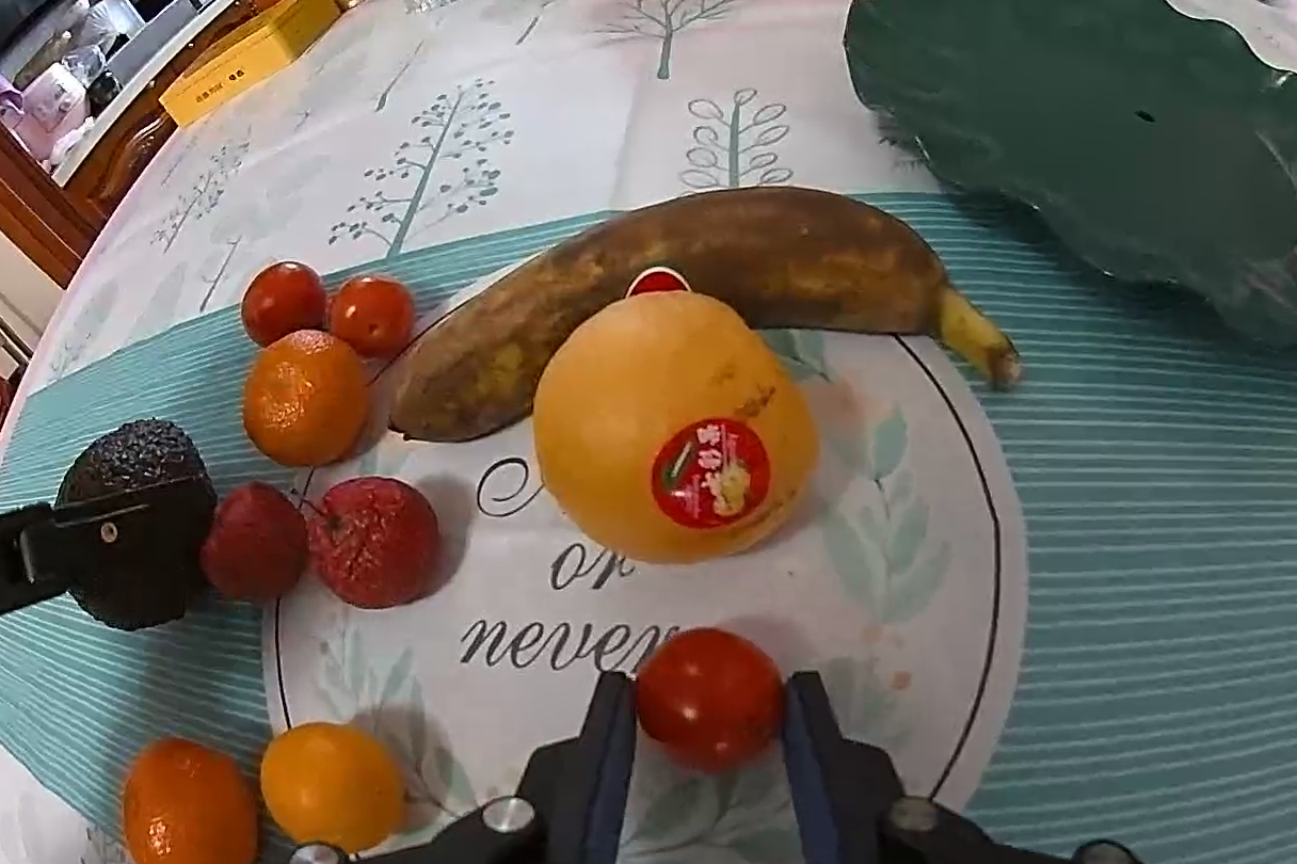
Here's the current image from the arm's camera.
From the avocado at pixel <157, 584> to the brown banana at pixel <790, 256> it is 19.4 cm.
The estimated depth of the dark green scalloped plate from the camera is 15.9 cm.
In camera coordinates, the brown banana has a depth of 13.9 cm.
The distance between the lens and the small red tomato at pixel <707, 693> is 11.2 cm.
The distance separating the small red tomato at pixel <707, 693> and the dark green scalloped plate at pixel <1194, 164> is roughly 24.1 cm.
